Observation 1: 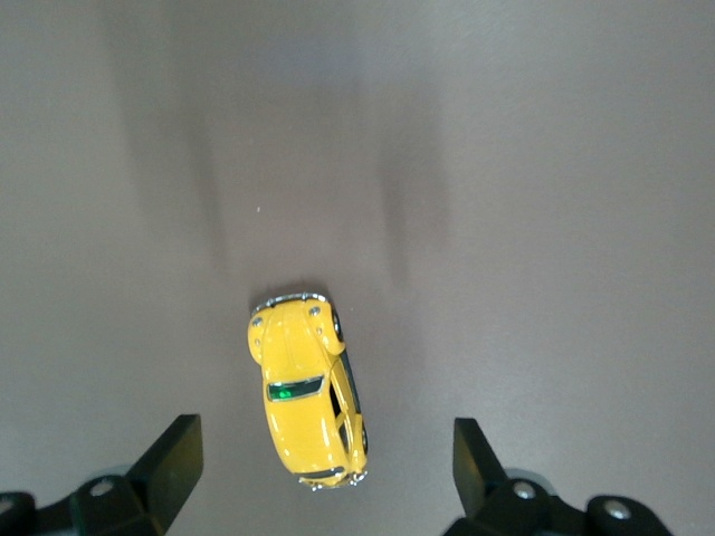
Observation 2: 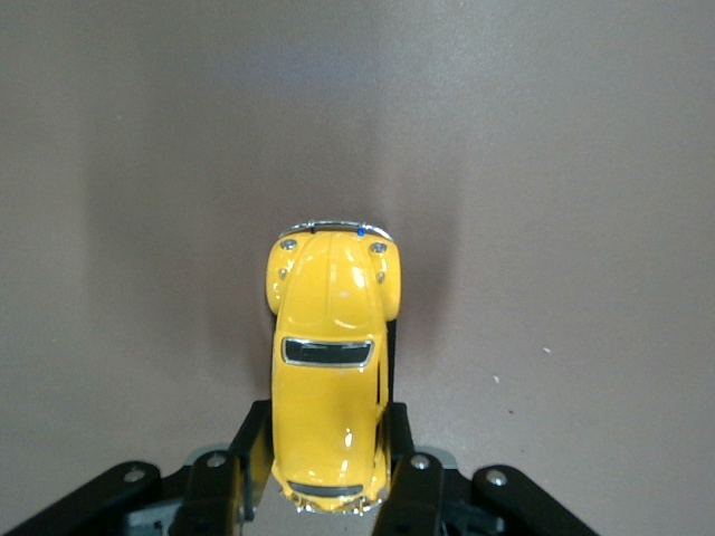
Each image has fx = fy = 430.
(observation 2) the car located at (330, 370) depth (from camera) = 131 mm.
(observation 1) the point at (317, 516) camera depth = 263 mm.
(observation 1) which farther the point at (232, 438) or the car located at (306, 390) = The point at (232, 438).
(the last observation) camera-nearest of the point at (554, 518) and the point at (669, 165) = The point at (554, 518).
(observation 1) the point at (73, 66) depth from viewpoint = 218 mm.
